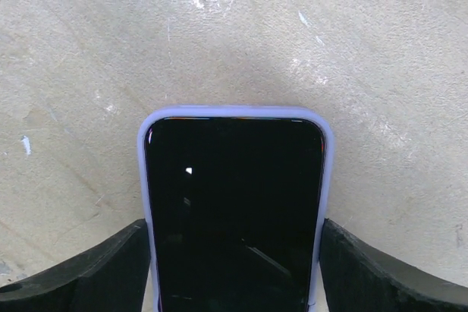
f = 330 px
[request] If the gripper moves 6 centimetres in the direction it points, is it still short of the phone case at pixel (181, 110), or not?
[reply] No.
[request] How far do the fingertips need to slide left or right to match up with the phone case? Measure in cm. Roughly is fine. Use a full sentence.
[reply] The left/right gap between the gripper fingers and the phone case measures 2 centimetres left.
